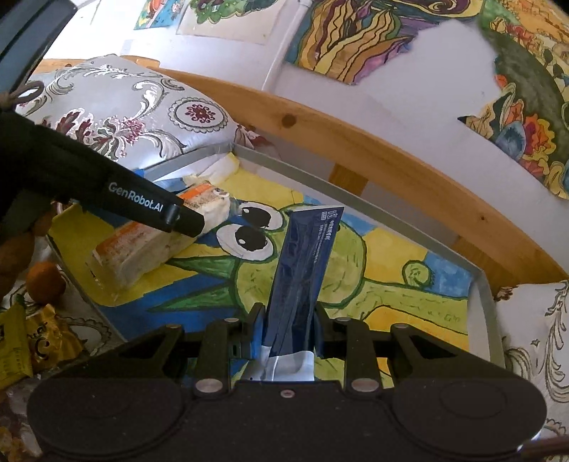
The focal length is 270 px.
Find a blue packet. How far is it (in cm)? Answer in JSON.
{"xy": [283, 313], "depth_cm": 13.0}
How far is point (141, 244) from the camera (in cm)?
16.2
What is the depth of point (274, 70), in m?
0.382
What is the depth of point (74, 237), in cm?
15.0
